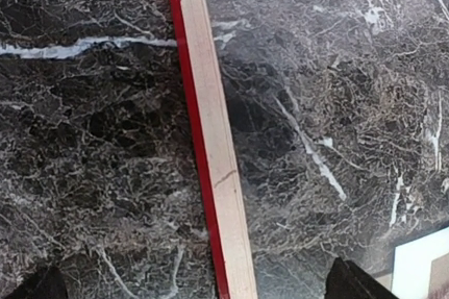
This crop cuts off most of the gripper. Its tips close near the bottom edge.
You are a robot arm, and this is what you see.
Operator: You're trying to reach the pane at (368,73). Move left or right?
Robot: right
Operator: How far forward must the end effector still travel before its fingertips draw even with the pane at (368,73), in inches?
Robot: 6.5in
